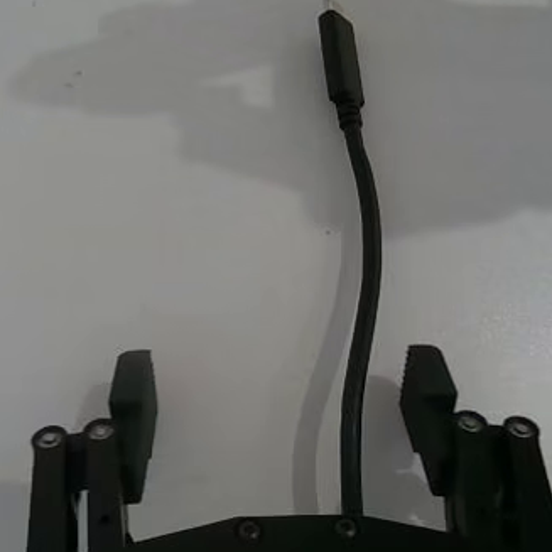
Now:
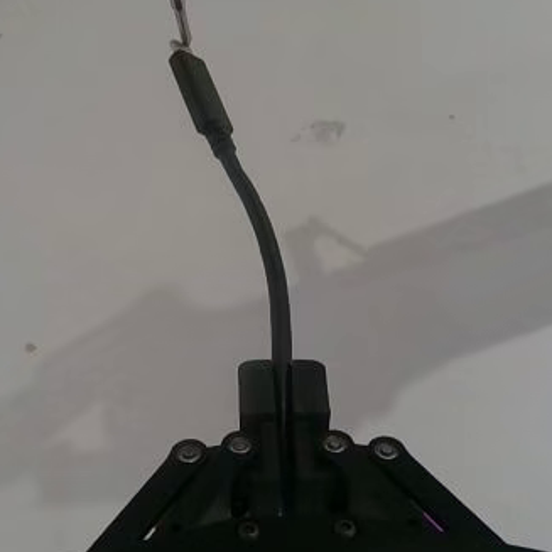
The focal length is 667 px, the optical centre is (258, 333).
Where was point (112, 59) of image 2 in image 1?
out of view
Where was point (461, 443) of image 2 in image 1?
[531, 261]
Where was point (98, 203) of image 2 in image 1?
out of view
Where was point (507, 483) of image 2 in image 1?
out of view
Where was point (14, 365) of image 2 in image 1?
out of view
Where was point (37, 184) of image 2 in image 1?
out of view
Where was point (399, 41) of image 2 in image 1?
out of view
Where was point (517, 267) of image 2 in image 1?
out of view
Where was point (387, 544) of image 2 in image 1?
on the gripper
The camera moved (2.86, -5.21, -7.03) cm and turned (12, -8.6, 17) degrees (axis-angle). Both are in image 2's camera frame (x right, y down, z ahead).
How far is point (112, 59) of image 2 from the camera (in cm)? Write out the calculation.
Match in image 1: out of view, so can't triangulate
Depth ~ 45.6 cm
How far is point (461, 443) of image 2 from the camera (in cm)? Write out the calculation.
Match in image 1: (531, 261)
Lens distortion: small
With the camera's turn undone = (531, 261) rotated by (-12, 8.6, -17) degrees = (635, 302)
Disparity in x = 635 - 461 = 174 px
Pixels from centre = 635 - 258 = 377 px
Depth = (focal length * move right - pixels from centre * move ahead) / disparity = (667 * 2.86 - 377 * (-7.03)) / 174 = (1907.62 - (-2650.31)) / 174 = 4557.93 / 174 = 26.2 cm
